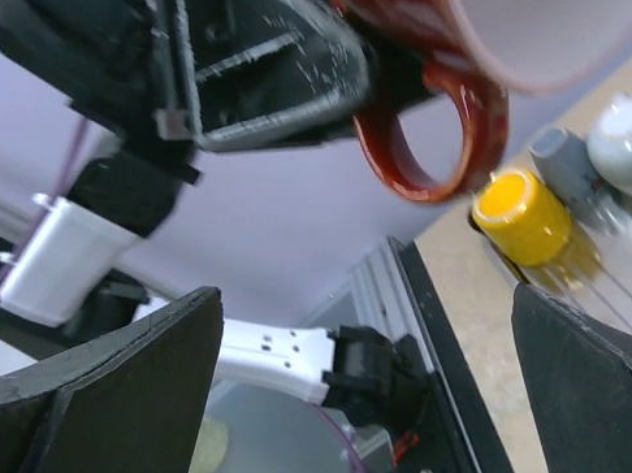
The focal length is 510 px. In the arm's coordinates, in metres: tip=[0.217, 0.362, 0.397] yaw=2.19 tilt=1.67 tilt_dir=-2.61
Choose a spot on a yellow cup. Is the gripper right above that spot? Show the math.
Yellow cup: at (523, 216)
Where the gripper would land: below the image
Offset right in the image ≈ -0.039 m
Offset up in the image ≈ 0.316 m
Image right, in the arm's axes = (cos(yaw), sin(yaw)) = (cos(2.19), sin(2.19)) = (-0.580, 0.814)
Image up, in the arm's axes = (-sin(yaw), cos(yaw)) = (-0.814, -0.580)
Move = offset right × image right + offset up × image up = -0.039 × (-0.580, 0.814) + 0.316 × (-0.814, -0.580) = (-0.235, -0.215) m
New position = tip + move = (0.217, 0.362) + (-0.235, -0.215) = (-0.018, 0.147) m
Length of the move = √((-0.235)² + (-0.215)²) = 0.319 m
Lined up (within 0.02 m)? 0.319 ≥ 0.02, so no
